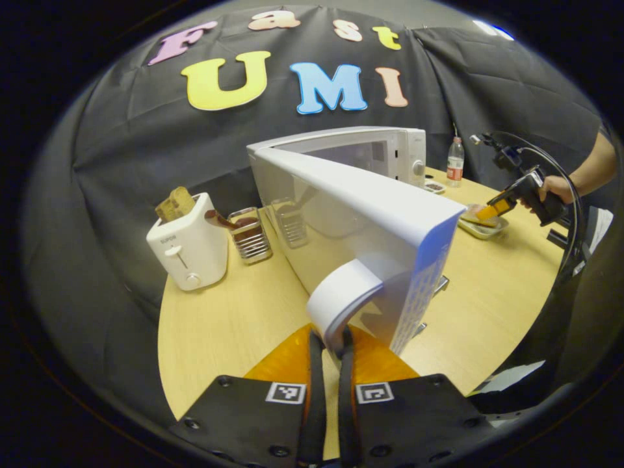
Query: In terms of distance from the camera, does the point at 470,135 exceed the point at 496,194? (yes/no)
Result: Yes
Query: Looking at this photo, what's the depth of the point at 507,219? Give it in cm. Don't use digits.
Result: Forty-four centimetres
Query: Can you tell how far the point at 439,298 is from the camera? Give it in cm. Don't use digits.
Result: Thirty centimetres
Query: Please estimate how far the point at 507,219 lies from the point at 268,303. Give it in cm. Don't use digits.
Result: Seventy-three centimetres
Query: How much extra distance from the camera does the point at 268,303 have compared with the point at 208,372? Give it in cm. Don't use digits.
Result: Fourteen centimetres
Query: How far from the camera would you say the point at 249,168 is? Give it in cm. Don't use digits.
Result: Sixty-seven centimetres
Query: Between the point at 249,168 and the point at 208,372, what's the distance? Give it in cm. Don't use digits.
Result: Sixty-eight centimetres
